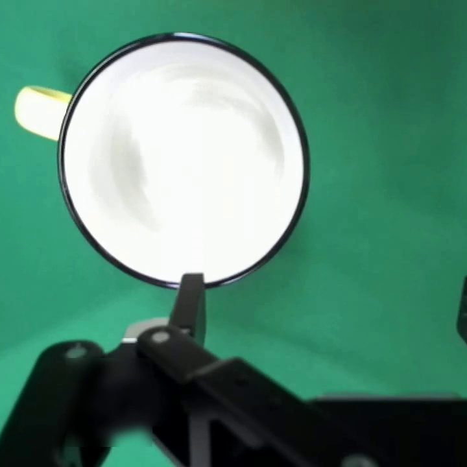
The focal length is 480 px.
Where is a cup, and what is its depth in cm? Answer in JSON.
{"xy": [176, 130], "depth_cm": 20.9}
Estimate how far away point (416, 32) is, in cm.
24.7
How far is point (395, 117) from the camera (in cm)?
25.8
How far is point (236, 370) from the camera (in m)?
0.095
